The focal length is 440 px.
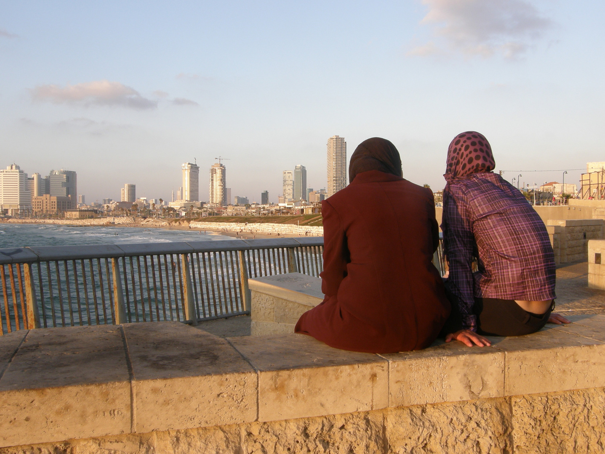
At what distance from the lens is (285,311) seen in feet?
14.7

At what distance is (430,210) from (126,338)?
178 cm

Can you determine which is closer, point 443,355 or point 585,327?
point 443,355

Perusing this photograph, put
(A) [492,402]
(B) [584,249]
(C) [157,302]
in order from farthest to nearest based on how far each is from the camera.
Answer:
(B) [584,249]
(C) [157,302]
(A) [492,402]

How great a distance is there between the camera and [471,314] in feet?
8.55

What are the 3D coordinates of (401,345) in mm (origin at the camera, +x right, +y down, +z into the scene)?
(502, 599, 2244)

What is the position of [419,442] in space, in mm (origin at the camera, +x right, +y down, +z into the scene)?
(580, 1066, 2199)

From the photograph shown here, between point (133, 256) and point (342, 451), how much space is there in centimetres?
460

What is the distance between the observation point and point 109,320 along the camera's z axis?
9.48 m

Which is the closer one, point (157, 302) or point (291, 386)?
point (291, 386)

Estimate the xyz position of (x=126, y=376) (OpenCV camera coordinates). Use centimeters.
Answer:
(-71, 60, 179)

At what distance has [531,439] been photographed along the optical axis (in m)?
2.38

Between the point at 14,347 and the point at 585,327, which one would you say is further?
the point at 585,327

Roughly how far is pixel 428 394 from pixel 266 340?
0.89 m

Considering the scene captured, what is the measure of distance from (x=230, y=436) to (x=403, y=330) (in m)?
0.95

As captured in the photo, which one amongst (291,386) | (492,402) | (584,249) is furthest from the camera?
(584,249)

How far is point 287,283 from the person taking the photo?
4.63m

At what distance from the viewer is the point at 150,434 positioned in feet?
6.06

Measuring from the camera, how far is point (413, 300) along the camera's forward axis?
7.41 feet

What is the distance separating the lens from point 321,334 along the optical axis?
7.98 ft

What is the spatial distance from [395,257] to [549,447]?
1359 millimetres

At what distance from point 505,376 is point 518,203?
0.99 meters

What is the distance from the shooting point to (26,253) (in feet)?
17.0
